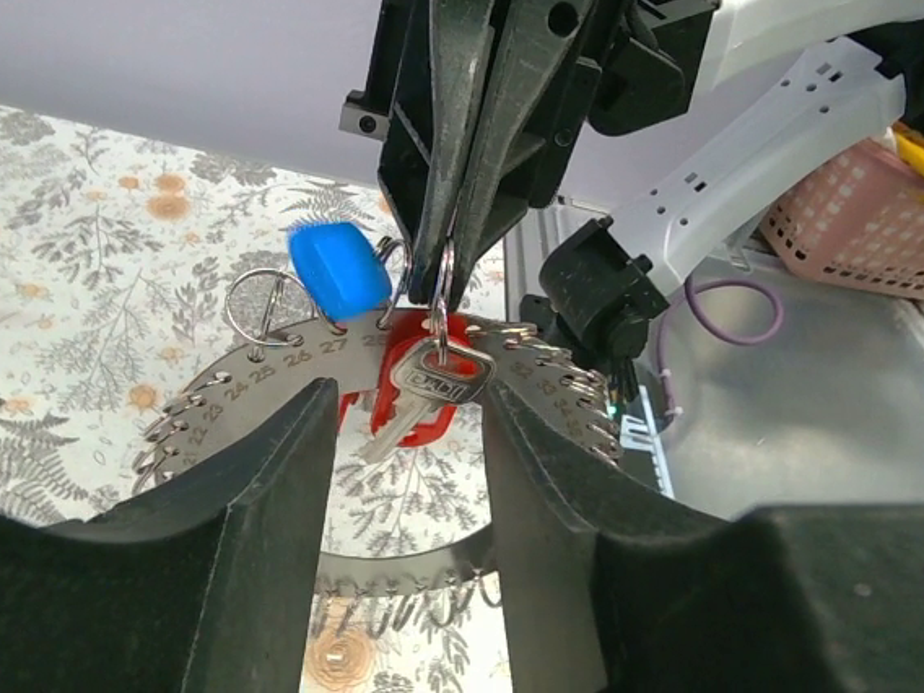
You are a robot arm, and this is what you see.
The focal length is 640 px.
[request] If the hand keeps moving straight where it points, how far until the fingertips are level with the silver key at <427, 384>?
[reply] 0.7 cm.
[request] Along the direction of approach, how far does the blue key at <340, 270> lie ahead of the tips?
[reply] 0.8 cm.
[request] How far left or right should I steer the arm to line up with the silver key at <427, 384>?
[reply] Right 0.5 cm.
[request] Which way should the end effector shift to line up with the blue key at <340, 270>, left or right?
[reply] Left.
